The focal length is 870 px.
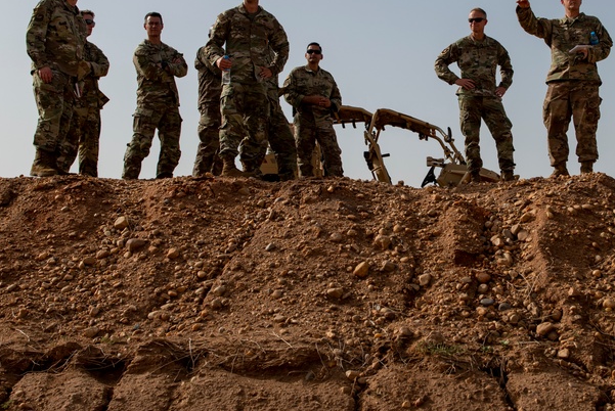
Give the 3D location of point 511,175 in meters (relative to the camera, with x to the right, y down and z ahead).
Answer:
(1.99, -0.29, 8.36)

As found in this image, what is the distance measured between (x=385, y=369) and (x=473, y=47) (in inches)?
185

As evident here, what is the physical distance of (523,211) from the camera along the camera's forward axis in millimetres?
6514

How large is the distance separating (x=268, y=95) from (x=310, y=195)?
158 cm

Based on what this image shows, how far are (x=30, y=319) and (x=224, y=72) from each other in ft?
10.2

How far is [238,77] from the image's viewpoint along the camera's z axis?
8086 mm

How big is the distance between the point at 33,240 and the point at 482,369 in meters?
3.63

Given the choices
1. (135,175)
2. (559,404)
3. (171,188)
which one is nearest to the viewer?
(559,404)

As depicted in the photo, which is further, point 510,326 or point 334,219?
point 334,219

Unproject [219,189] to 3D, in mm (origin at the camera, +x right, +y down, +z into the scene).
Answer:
(-723, -133, 7235)

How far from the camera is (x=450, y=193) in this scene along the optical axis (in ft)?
23.5

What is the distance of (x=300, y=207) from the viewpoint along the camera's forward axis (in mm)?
6837

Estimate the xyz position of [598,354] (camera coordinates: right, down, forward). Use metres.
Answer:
(1.73, 0.89, 5.09)

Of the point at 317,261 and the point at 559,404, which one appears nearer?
the point at 559,404

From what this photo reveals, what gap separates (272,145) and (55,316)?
122 inches

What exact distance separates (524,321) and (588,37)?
3777 millimetres

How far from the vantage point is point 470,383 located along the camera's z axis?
492 centimetres

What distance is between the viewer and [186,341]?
5490mm

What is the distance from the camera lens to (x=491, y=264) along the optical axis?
19.8ft

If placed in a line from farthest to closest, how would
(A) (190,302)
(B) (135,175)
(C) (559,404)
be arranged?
(B) (135,175) > (A) (190,302) > (C) (559,404)

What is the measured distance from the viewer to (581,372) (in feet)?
16.3

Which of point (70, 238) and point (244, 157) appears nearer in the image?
point (70, 238)

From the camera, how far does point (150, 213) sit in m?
6.94
